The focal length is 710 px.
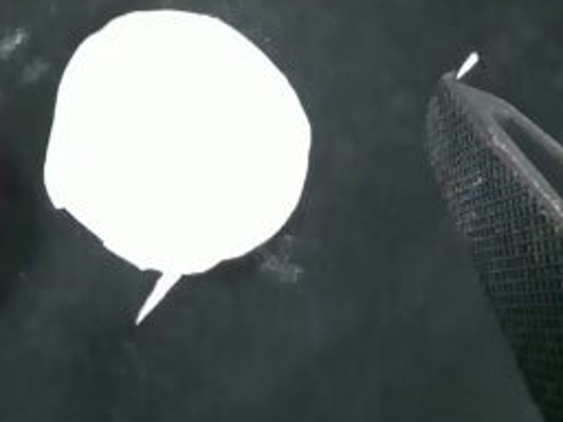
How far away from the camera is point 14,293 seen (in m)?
0.26

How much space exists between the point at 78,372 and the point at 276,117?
0.416ft

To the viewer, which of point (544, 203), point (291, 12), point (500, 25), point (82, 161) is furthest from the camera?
point (500, 25)

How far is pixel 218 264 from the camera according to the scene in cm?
30.0

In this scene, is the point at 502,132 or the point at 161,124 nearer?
the point at 502,132

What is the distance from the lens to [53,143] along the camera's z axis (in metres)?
0.27

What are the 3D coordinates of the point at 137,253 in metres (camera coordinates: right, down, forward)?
(-0.057, 0.017, 0.279)

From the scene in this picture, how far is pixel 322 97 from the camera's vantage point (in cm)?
34.9

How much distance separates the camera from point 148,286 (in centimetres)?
28.4

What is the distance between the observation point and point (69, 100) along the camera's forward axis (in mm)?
254

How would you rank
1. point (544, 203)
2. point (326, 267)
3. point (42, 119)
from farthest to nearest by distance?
1. point (326, 267)
2. point (42, 119)
3. point (544, 203)

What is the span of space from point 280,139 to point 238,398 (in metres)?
0.10

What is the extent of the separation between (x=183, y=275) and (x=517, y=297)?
7.77 inches

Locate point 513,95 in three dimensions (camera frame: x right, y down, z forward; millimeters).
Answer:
(117, -61, 404)

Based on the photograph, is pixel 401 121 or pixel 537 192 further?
pixel 401 121

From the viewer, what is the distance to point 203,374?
285 millimetres

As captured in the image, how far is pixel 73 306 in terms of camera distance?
0.27 m

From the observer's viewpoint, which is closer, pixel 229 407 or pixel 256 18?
pixel 229 407

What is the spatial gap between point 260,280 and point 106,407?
0.08 metres

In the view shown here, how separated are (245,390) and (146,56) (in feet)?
0.45

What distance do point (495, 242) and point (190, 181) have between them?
0.17 meters

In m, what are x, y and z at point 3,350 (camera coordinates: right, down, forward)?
(-0.101, 0.052, 0.251)

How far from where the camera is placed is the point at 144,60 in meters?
0.27
